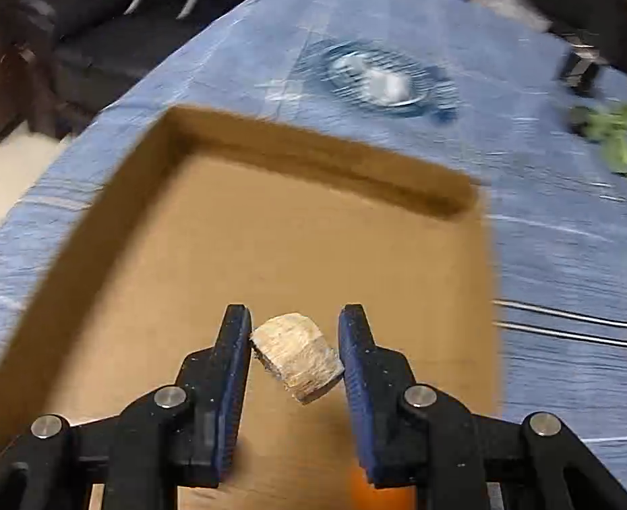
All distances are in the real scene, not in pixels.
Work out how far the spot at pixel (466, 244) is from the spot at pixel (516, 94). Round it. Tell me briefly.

Best guess: 26 cm.

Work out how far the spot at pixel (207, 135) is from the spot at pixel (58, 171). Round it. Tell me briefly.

Best guess: 11 cm.

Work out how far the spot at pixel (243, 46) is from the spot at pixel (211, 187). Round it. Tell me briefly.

Best guess: 18 cm.

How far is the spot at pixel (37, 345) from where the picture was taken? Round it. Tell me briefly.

Roughly 16 cm from the viewpoint.

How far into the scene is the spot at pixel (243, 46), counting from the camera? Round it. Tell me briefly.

Approximately 34 cm.

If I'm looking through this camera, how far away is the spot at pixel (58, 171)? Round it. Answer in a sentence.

It's 23 cm away.

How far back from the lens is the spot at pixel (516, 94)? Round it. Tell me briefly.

Depth: 40 cm.

